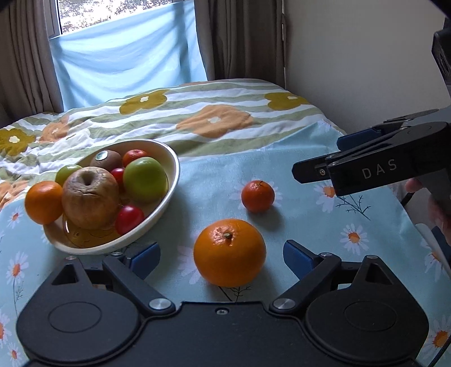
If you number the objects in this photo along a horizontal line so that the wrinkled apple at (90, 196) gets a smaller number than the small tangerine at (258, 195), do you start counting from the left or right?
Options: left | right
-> left
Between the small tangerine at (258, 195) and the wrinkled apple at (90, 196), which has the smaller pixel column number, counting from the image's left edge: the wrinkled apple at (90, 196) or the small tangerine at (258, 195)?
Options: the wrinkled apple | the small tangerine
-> the wrinkled apple
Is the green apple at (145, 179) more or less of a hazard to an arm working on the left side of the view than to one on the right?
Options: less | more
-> more
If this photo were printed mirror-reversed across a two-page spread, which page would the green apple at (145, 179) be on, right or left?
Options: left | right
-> right
